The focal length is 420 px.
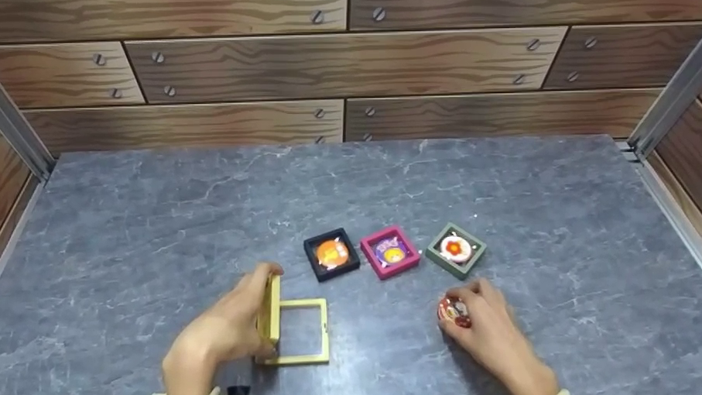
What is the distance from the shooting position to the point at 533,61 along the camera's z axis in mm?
736

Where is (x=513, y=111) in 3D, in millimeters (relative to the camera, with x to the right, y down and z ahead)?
(306, -163, 825)

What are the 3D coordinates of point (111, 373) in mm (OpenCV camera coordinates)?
(-324, 239, 547)

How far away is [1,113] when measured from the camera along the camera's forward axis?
2.232ft

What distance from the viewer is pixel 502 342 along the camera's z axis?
501 millimetres

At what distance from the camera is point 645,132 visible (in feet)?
2.865

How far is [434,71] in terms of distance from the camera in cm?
73.2

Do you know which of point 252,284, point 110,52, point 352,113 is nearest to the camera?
point 252,284

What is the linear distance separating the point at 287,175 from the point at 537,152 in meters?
0.484

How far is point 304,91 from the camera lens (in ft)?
2.429

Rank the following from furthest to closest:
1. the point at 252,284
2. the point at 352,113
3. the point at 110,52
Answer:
the point at 352,113
the point at 110,52
the point at 252,284

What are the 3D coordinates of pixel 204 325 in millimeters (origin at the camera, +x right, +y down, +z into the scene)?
(-150, 132, 422)

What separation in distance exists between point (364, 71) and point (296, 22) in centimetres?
14.3

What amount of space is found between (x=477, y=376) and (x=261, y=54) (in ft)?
1.885

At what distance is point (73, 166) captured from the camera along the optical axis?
0.771 metres

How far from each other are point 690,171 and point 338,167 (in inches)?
25.10

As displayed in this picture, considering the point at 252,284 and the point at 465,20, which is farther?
the point at 465,20

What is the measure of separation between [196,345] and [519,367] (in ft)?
1.142

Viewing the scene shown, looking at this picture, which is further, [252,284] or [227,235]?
[227,235]

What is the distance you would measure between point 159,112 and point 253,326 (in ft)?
1.578

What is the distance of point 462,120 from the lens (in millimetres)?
824

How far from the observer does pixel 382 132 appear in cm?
83.0
